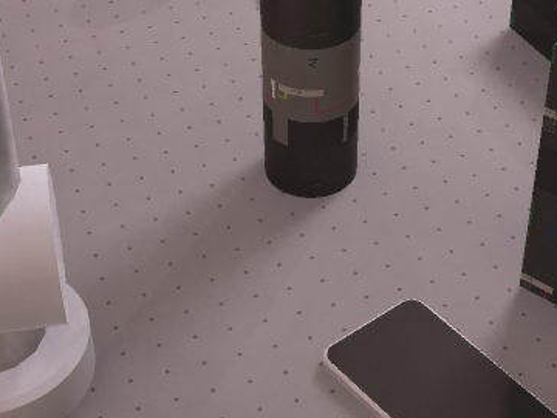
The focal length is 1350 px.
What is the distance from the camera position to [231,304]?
31.19 inches

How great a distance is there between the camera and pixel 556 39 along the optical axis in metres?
0.947

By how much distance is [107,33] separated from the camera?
997 mm

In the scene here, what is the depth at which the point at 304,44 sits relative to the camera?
0.780 meters

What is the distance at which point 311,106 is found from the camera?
2.657 ft

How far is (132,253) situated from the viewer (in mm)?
825

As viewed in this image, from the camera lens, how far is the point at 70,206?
85.7 centimetres

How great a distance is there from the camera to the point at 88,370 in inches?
29.08

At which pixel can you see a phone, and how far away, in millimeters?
[463, 414], 718 millimeters
